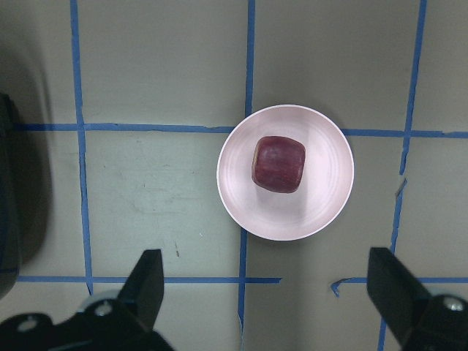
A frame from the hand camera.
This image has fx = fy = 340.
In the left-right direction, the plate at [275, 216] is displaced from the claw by 3.3 cm to the right.
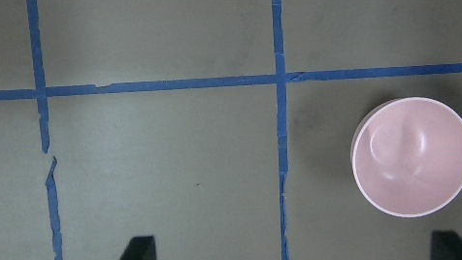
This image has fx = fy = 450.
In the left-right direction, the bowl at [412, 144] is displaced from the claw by 15.0 cm to the right.
